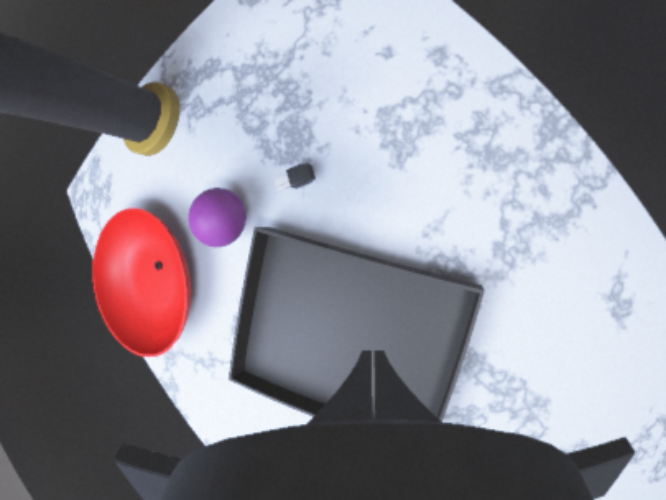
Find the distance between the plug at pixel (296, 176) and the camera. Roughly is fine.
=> Around 0.33 meters.
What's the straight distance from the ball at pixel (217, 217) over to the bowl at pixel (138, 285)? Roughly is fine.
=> I get 0.19 meters.
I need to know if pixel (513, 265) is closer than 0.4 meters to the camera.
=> Yes.
